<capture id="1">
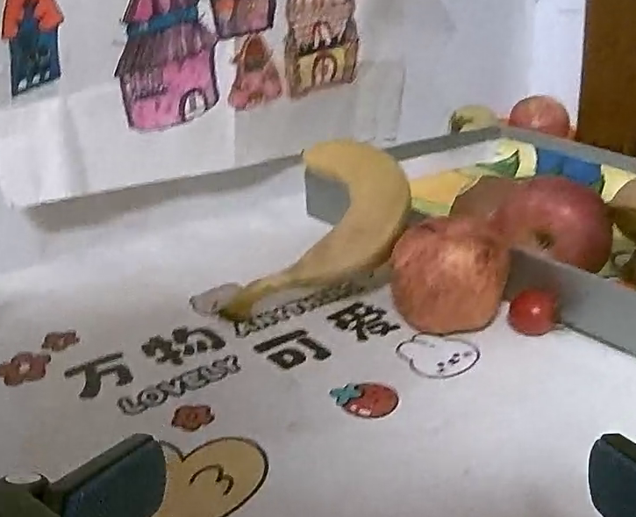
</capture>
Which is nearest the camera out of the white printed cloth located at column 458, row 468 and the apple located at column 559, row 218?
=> The white printed cloth
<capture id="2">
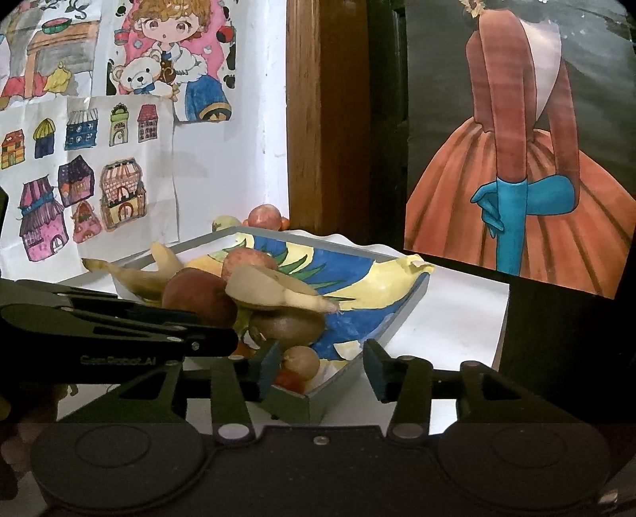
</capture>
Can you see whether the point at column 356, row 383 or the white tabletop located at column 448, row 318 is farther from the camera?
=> The white tabletop located at column 448, row 318
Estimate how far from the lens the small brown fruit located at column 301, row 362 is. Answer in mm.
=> 208mm
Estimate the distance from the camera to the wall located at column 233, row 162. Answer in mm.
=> 538mm
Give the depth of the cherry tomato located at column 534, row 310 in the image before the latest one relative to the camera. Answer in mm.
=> 332mm
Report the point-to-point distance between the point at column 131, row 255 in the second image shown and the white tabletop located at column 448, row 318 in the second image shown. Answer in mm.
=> 459mm
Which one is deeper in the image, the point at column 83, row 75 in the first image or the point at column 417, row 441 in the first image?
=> The point at column 83, row 75 in the first image
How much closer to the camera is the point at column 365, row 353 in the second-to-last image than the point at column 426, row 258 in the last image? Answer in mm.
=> 388mm
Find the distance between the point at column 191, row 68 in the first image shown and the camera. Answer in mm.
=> 462mm
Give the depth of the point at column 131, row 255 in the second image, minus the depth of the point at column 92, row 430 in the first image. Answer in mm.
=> 129mm
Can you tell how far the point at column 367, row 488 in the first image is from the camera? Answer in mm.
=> 240mm
